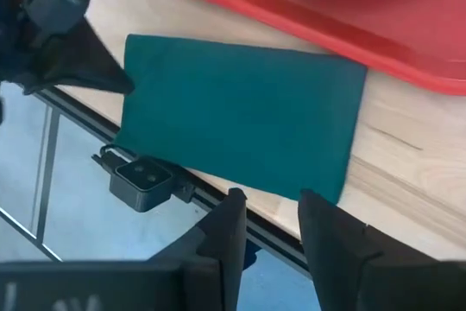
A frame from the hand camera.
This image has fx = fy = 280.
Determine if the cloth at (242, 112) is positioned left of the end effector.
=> Yep.
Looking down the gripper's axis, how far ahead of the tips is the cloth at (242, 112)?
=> Something like 152 mm.
